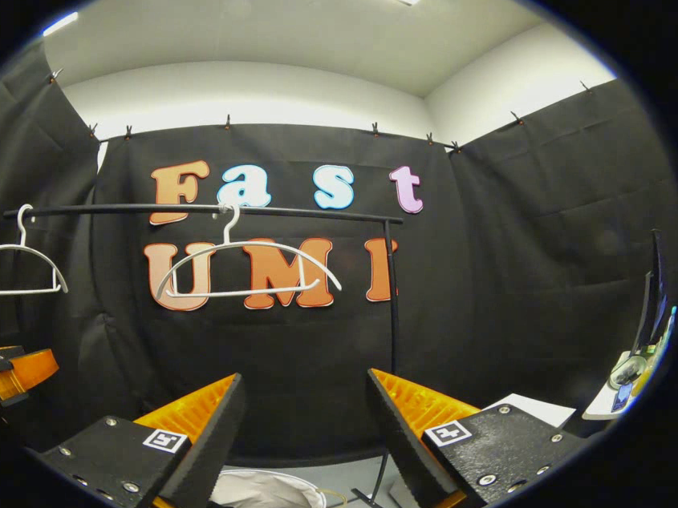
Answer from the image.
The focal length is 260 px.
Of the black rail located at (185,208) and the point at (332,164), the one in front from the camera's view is the black rail located at (185,208).
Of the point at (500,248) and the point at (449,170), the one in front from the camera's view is the point at (500,248).
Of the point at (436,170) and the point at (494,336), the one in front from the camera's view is the point at (494,336).
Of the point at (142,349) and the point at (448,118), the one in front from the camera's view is the point at (142,349).
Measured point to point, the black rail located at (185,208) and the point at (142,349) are 90 cm apart.
